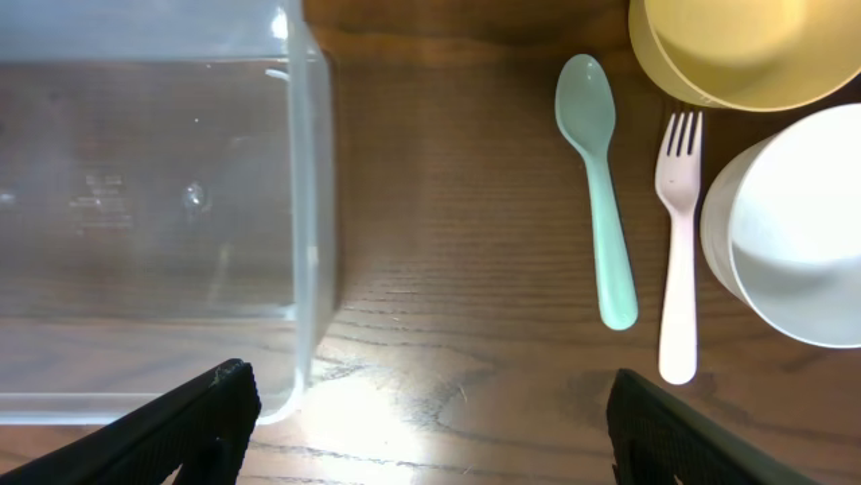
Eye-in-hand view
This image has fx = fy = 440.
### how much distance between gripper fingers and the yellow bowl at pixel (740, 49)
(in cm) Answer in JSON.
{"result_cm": 27.6}

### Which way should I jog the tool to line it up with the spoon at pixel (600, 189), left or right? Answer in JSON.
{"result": "right"}

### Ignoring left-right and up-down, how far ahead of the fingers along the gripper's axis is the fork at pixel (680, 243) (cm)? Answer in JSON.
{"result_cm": 16.2}

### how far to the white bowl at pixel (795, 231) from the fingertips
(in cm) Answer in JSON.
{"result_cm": 27.4}

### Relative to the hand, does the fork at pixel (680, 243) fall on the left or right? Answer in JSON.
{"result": "right"}

